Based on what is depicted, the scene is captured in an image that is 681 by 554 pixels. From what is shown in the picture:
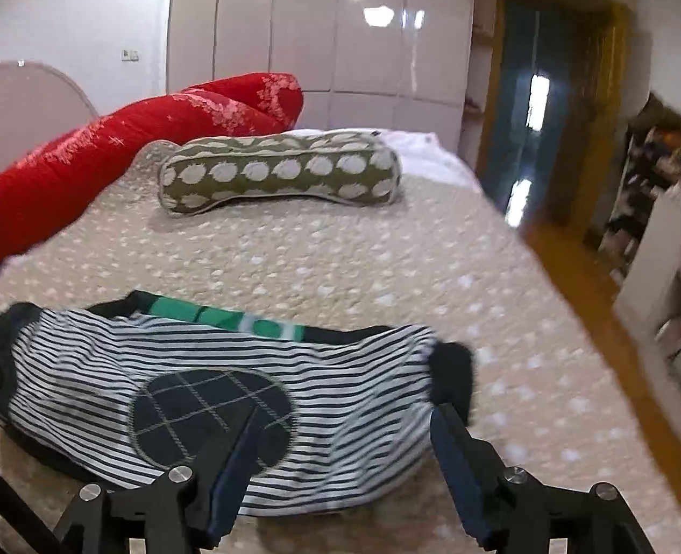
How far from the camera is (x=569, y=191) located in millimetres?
2240

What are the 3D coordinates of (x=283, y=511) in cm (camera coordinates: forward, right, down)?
(12.7, -2.8, 11.0)

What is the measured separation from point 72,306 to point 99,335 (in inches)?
4.83

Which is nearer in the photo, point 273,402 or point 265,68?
point 273,402

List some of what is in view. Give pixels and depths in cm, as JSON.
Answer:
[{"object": "pants", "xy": [213, 398], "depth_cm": 18.7}]

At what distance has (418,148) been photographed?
1114 mm

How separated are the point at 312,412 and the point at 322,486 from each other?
51 mm

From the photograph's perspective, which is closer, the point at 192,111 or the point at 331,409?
the point at 331,409

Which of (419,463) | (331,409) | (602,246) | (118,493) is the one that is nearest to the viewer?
(118,493)

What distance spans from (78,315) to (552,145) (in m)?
3.555

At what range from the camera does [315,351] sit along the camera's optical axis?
21.8cm

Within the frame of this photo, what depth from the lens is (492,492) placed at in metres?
0.061

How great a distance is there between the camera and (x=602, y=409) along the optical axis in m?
0.195

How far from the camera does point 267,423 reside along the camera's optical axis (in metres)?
0.177

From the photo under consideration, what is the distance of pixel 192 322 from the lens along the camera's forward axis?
0.746 ft

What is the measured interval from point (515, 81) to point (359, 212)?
300.1 centimetres

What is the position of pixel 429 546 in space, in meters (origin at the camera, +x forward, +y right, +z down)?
(0.123, 0.046, 0.136)

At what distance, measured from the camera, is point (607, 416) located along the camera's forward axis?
0.188 metres
